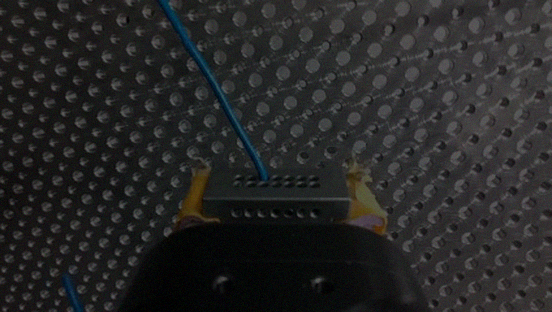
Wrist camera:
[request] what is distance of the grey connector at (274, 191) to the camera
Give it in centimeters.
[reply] The z-distance from the camera to the grey connector at (274, 191) is 11 centimeters.
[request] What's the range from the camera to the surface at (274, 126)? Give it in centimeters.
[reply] The surface at (274, 126) is at a depth of 27 centimeters.
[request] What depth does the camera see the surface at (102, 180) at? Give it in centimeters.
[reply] The surface at (102, 180) appears at a camera distance of 31 centimeters.
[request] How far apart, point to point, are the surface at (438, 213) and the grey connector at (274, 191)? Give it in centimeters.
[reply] The 3D distance between the surface at (438, 213) and the grey connector at (274, 191) comes to 19 centimeters.
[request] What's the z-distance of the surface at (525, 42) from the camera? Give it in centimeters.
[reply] The camera is separated from the surface at (525, 42) by 23 centimeters.
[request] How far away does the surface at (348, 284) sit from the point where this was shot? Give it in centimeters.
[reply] The estimated depth of the surface at (348, 284) from the camera is 7 centimeters.
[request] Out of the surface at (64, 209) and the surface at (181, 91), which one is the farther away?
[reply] Of the surface at (64, 209) and the surface at (181, 91), the one sitting further away is the surface at (64, 209).
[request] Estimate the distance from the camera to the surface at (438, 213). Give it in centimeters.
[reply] Along the camera's viewing axis, the surface at (438, 213) is 27 centimeters out.
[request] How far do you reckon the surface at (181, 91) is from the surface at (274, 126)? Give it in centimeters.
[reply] The actual distance between the surface at (181, 91) and the surface at (274, 126) is close to 7 centimeters.
